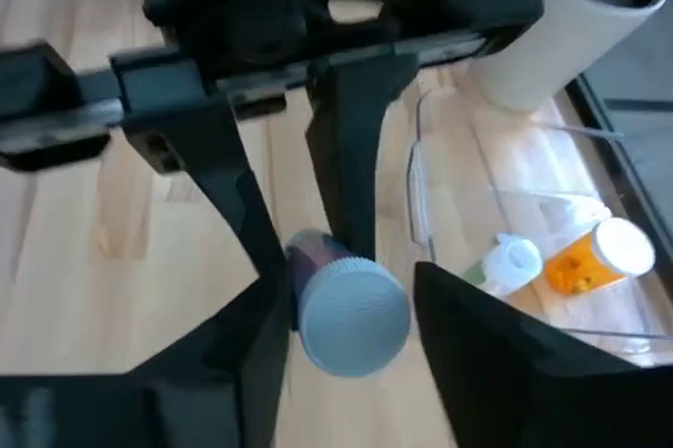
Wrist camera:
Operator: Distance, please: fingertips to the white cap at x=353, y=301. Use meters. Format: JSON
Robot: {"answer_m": 0.014}
